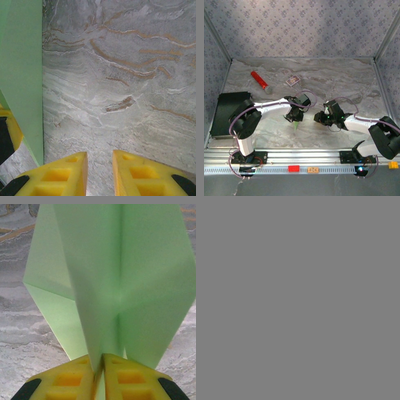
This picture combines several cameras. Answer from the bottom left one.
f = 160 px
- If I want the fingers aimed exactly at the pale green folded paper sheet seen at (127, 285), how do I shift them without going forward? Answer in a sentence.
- That's 0.016 meters right and 0.041 meters up.
